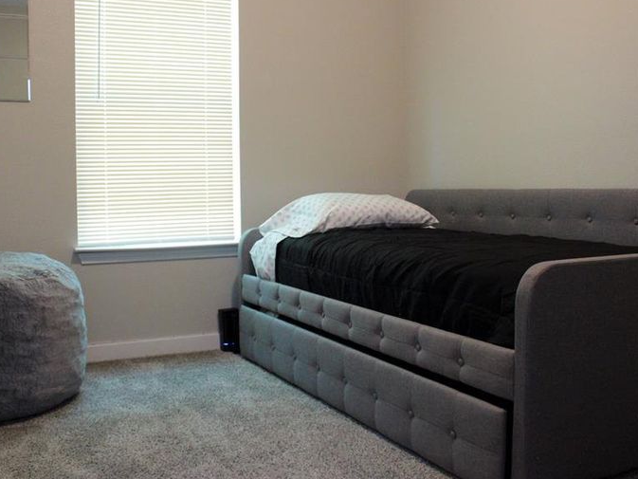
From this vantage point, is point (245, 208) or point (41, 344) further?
point (245, 208)

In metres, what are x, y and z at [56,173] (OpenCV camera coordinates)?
(-1.23, -0.31, 3.09)

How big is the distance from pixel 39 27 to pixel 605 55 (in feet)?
8.01

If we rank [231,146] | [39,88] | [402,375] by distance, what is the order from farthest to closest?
1. [231,146]
2. [39,88]
3. [402,375]

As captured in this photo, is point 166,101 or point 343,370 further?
point 166,101

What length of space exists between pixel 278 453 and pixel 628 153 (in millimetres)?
1714

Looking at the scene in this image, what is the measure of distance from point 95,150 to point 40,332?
116cm

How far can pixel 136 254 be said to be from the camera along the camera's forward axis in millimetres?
3299

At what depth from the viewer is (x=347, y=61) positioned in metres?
3.79

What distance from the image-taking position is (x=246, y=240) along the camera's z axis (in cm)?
334

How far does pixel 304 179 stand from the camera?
370 cm

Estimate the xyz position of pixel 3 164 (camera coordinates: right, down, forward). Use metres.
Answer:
(-1.44, -0.34, 2.98)

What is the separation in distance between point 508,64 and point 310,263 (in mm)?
1363

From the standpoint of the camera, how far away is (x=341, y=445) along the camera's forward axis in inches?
85.2

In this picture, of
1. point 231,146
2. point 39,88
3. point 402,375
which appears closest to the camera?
point 402,375

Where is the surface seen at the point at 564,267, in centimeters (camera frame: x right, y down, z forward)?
(60, 7, 168)

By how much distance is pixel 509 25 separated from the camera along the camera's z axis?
3.17 meters

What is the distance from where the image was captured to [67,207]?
313 cm

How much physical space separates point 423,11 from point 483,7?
1.68 feet

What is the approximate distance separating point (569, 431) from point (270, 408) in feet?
3.76

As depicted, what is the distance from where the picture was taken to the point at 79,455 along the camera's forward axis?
2.07 metres

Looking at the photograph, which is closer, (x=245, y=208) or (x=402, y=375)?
(x=402, y=375)

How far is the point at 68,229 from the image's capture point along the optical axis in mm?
3133
